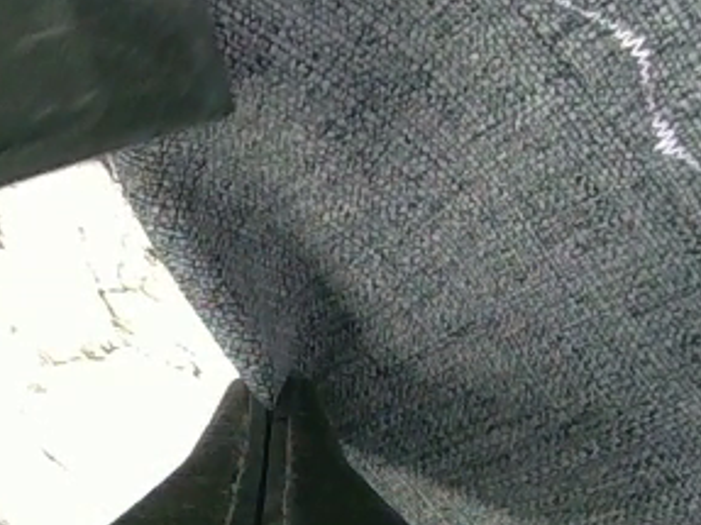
- What distance is there between the spot at pixel (x=685, y=145) and the spot at pixel (x=675, y=6)?
A: 2.8 cm B: 1.6 cm
- B
- how far away is the spot at pixel (x=6, y=455) from the camera in this shot
A: 46.9 cm B: 12.9 cm C: 24.6 cm D: 6.8 cm
- C
- What distance separates the spot at pixel (x=389, y=433) from the camera?
A: 14.9 cm B: 28.1 cm
- A
- What distance separates the spot at pixel (x=685, y=145) from the camera?
A: 10.8 cm B: 7.6 cm
- A
- Compute the depth of the spot at pixel (x=284, y=86) in camera coordinates.
A: 12.6 cm B: 3.9 cm C: 7.0 cm D: 22.6 cm
- A
- Please report the distance between the lens and the spot at pixel (x=675, y=6).
A: 19.3 cm B: 10.2 cm C: 36.3 cm D: 5.4 cm
- B
- Tell me the distance between the camera and the spot at pixel (x=687, y=501).
A: 8.6 cm B: 13.1 cm C: 5.7 cm D: 19.8 cm
- B
